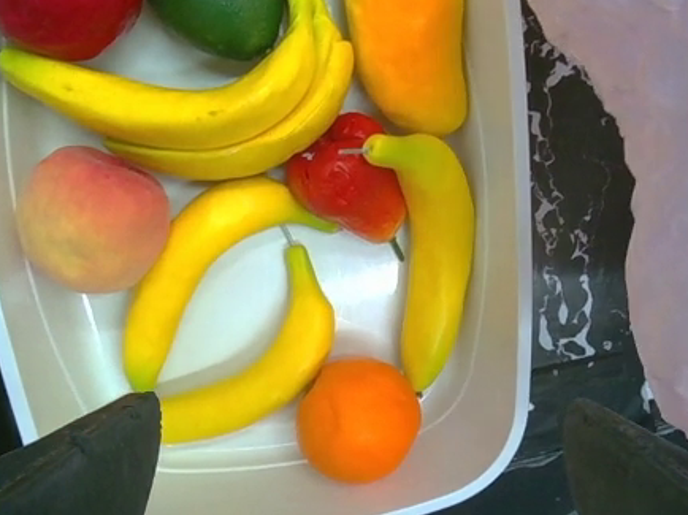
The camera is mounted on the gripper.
[request] In this gripper-camera shot, is the peach positioned more than 0.55 m from the fingertips, measured point to point?
Options: No | Yes
[reply] No
[request] The peach is the target. Which way does the orange at <357, 419> have to move in the image to reach it, right or left?
Options: left | right
[reply] left
[request] Horizontal direction for moving the orange at <357, 419> to the white tray at <73, 365>? (left/right)
Options: right | left
[reply] left
